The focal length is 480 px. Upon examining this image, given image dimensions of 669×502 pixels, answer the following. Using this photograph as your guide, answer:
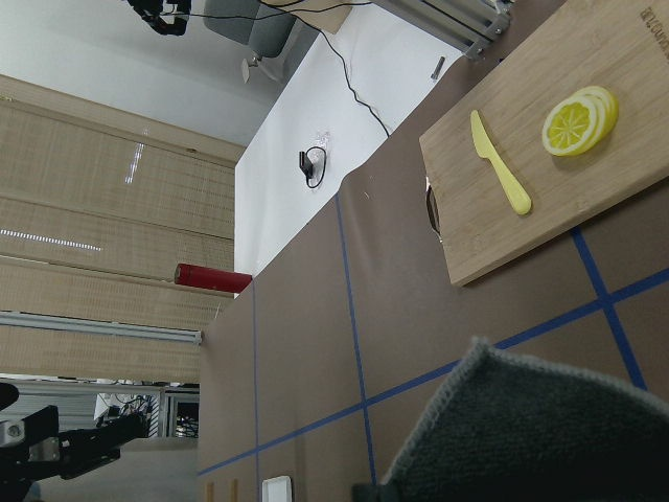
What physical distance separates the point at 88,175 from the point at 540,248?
2164 mm

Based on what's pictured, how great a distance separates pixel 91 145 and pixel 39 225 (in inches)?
18.15

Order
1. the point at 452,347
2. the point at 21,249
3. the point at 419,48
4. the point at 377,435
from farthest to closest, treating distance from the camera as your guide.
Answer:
the point at 21,249, the point at 419,48, the point at 377,435, the point at 452,347

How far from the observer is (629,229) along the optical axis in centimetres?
44.3

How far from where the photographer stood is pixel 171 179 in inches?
94.04

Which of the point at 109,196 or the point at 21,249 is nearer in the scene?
the point at 21,249

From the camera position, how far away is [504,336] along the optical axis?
54.0cm

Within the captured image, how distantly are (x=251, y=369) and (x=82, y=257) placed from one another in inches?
50.38

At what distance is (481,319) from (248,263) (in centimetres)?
109.2

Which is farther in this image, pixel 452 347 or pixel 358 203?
pixel 358 203

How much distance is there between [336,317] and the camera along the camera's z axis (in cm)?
85.1

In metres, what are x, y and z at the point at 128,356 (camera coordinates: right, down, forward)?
(-0.829, 0.426, 1.928)

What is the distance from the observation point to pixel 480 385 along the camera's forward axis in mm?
182

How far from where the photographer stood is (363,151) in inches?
42.46

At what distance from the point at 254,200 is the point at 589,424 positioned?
4.937 ft

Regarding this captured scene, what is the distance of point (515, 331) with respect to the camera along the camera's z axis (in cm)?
52.9

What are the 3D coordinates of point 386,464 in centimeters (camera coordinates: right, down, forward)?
(7.0, 29.9, 67.1)

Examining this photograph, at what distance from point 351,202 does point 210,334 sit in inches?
30.38

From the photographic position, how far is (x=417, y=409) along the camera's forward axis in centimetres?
63.6

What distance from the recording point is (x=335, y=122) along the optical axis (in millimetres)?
1222

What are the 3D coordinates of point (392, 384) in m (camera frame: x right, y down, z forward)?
(0.081, 0.192, 0.688)

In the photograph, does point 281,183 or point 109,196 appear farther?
point 109,196

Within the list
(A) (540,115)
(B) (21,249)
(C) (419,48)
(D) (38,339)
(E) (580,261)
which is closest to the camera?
(E) (580,261)
